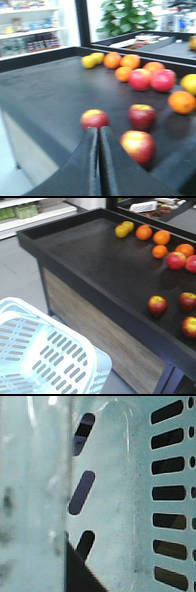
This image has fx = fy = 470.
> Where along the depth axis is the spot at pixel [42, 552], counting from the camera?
The spot at pixel [42, 552] sits about 81 mm away.
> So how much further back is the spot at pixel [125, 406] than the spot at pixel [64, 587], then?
I'd say 249 mm.
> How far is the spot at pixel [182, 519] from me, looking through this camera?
That's 292 mm.
